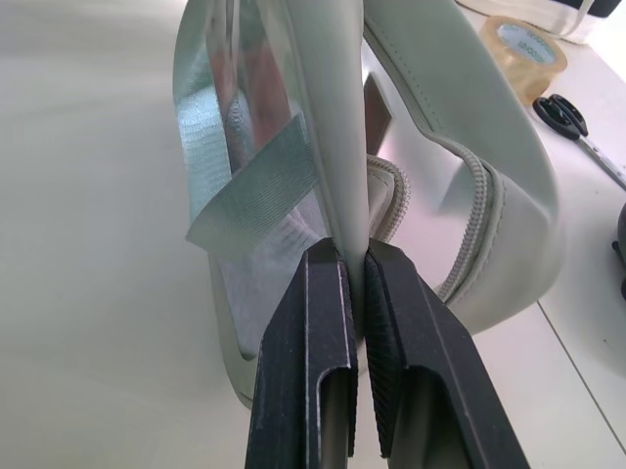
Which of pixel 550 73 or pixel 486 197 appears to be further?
pixel 550 73

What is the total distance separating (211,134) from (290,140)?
103mm

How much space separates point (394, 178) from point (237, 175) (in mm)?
51

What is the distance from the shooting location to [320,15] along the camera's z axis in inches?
3.60

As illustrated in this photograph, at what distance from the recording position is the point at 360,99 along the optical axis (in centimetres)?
9.2

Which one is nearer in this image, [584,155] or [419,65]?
[419,65]

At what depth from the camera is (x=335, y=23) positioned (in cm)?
9.2

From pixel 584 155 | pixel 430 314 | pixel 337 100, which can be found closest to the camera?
pixel 430 314

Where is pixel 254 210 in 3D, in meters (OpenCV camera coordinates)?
(-0.018, -0.008, 0.128)

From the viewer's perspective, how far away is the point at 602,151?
1.465ft

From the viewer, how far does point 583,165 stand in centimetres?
41.9

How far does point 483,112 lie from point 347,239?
0.074 m

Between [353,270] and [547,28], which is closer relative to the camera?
[353,270]

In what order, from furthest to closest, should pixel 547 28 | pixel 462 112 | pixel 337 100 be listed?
pixel 547 28, pixel 462 112, pixel 337 100

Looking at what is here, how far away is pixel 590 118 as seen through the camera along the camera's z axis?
486 mm

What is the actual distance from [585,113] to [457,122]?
492 mm

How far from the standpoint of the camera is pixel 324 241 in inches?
3.35

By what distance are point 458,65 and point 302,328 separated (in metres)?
0.111

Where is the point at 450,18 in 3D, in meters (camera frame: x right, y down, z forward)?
(0.049, -0.075, 0.133)

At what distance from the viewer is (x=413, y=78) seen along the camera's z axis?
0.425 feet

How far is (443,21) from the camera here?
0.133m

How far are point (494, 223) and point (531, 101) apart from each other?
0.468 m

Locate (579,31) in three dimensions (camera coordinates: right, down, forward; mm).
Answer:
(423, -316, 597)
